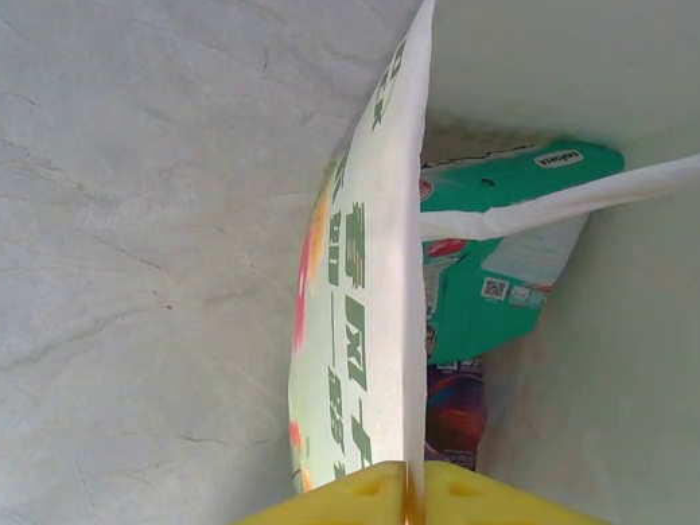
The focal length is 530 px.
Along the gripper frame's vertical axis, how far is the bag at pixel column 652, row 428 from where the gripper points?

down 7.8 centimeters

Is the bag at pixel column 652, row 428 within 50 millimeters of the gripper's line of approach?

no

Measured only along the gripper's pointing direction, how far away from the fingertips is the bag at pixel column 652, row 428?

10.6 centimeters

